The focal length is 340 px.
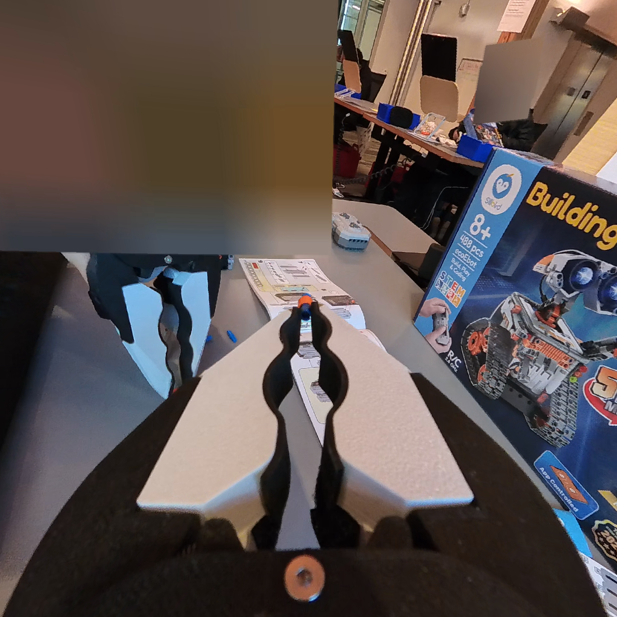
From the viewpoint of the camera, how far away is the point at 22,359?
275 mm

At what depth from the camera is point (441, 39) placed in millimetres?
2154

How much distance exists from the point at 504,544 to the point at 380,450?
2.6cm

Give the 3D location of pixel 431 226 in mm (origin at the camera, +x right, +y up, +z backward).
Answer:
(1045, 672, -2967)

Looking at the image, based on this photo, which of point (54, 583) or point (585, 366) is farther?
point (585, 366)

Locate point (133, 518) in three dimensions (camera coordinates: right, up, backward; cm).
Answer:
(-3.1, -3.8, -5.9)

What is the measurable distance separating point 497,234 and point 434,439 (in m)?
0.34

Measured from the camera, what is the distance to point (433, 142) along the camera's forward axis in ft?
7.98

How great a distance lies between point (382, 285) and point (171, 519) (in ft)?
1.72

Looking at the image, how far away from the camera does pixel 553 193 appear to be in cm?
29.9

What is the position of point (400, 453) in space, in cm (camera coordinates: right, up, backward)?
(2.0, -3.1, -7.1)

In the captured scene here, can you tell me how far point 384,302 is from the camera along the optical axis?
51.2cm

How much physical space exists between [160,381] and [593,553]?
368 millimetres

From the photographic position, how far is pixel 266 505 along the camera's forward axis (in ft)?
0.23

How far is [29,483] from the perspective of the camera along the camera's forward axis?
0.21 metres

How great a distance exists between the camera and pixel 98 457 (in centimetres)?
23.8

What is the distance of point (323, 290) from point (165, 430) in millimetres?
414

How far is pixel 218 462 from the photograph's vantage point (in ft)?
0.23

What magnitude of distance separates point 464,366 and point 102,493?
394 millimetres
